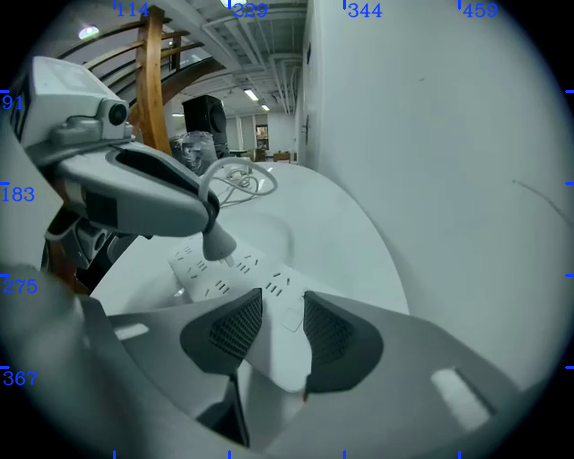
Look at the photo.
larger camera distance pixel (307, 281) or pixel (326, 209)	pixel (326, 209)
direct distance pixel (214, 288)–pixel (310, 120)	1439 millimetres
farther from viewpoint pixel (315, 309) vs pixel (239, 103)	pixel (239, 103)
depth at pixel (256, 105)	3589 millimetres
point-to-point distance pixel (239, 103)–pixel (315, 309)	5331 millimetres
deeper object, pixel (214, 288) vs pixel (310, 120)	pixel (310, 120)
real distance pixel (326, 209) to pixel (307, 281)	203 millimetres
